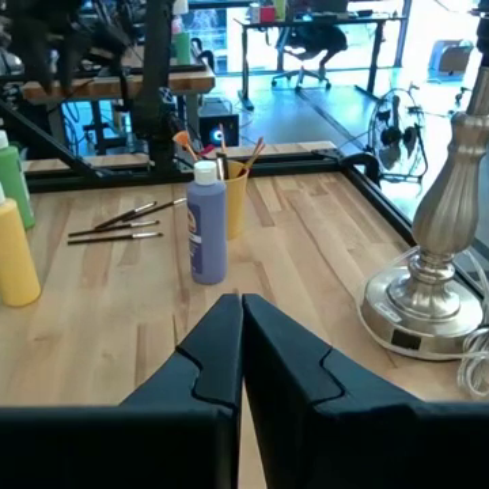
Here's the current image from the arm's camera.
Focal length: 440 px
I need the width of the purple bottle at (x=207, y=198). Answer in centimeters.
4.6 centimeters
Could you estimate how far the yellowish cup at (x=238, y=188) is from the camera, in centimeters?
64.2 centimeters
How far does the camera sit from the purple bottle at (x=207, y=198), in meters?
0.526 meters
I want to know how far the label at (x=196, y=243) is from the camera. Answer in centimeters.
57.0 centimeters
